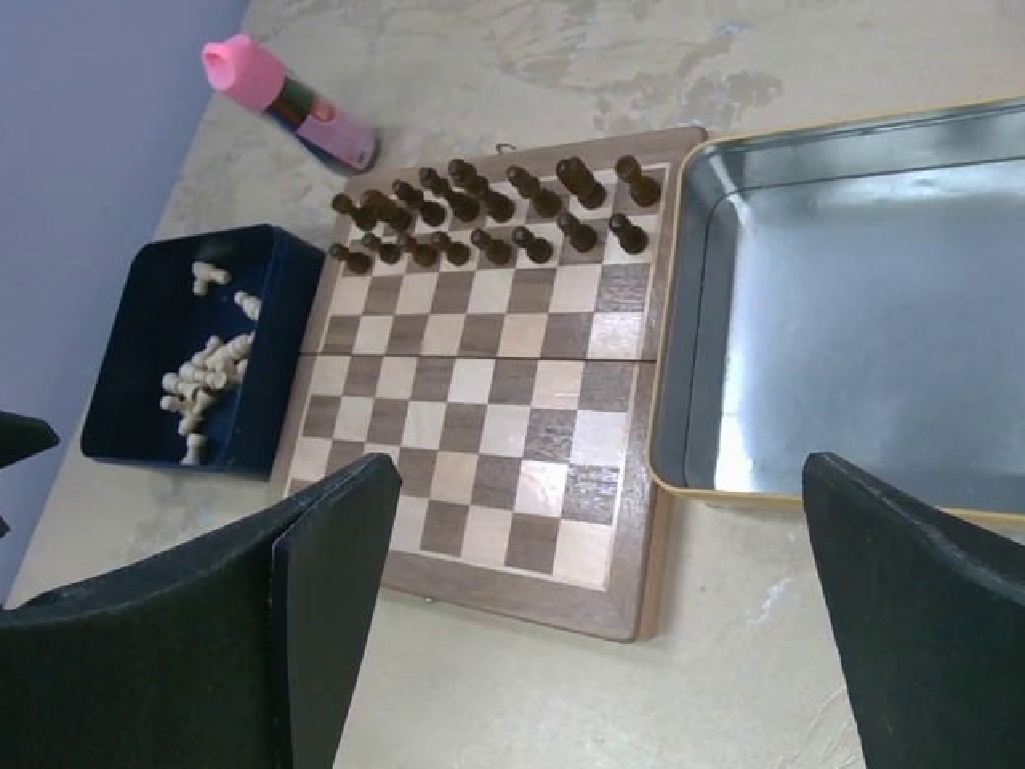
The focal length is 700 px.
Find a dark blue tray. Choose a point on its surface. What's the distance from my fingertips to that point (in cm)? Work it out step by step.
Where the fingertips would meet: at (598, 467), depth ~ 15.0 cm
Dark blue tray: at (154, 329), depth ~ 58.8 cm
Forward = object depth - fingertip depth = 58.8 - 15.0 = 43.8 cm
Right of the fingertips ~ -38.3 cm
Down from the fingertips ~ -7.2 cm
Distance = sqrt(forward**2 + right**2 + down**2) = sqrt(43.8**2 + (-38.3)**2 + (-7.2)**2) = 58.6 cm
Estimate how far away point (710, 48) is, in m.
0.44
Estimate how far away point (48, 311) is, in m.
0.64
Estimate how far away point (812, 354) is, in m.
0.36
